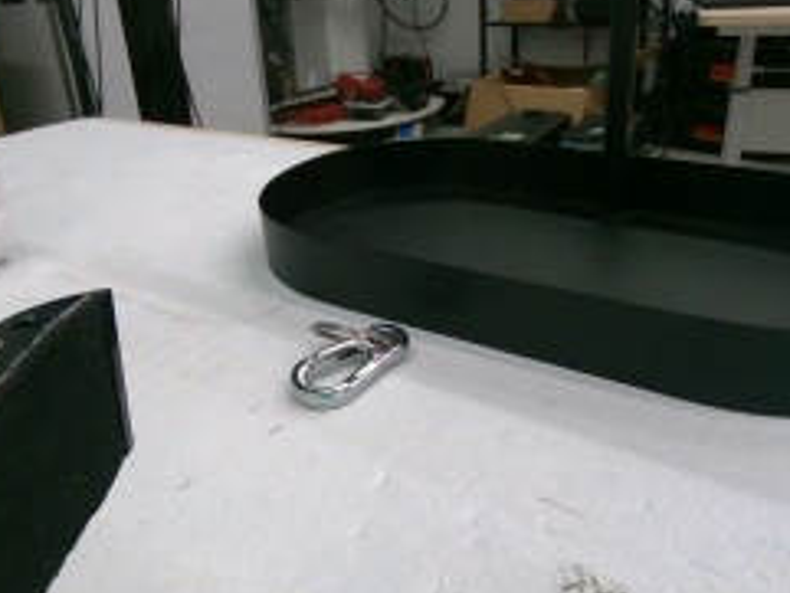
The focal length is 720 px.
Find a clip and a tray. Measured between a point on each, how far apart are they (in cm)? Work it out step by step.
Clip: at (349, 358), depth ≈ 25.4 cm
Tray: at (608, 303), depth ≈ 22.2 cm
Gap across the image ≈ 8.5 cm
Depth gap = 25.4 - 22.2 = 3.2 cm
Total distance = √(gap across the image² + depth gap²) = √(8.5² + 3.2²) = 9.1 cm
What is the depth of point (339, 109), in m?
3.045
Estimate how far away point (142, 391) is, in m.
0.246
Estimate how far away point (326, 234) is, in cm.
36.6
